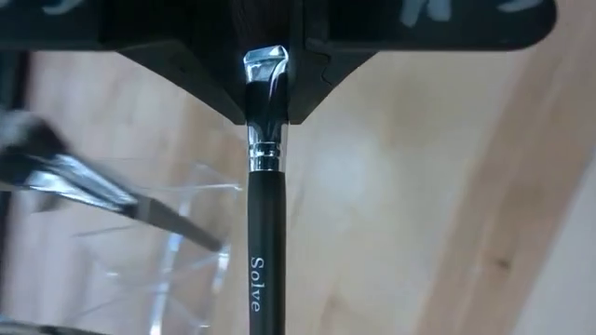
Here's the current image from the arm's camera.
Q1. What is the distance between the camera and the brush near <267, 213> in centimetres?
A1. 9.7

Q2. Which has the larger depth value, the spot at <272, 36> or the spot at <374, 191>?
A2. spot at <374, 191>

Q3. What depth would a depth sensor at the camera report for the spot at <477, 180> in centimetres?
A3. 15.3

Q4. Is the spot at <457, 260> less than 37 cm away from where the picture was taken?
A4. Yes

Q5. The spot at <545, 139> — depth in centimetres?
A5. 13.9

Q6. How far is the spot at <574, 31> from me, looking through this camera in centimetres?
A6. 13.4

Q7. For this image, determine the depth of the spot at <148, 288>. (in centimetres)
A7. 28.5

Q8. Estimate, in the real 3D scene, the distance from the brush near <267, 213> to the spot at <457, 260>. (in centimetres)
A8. 11.6

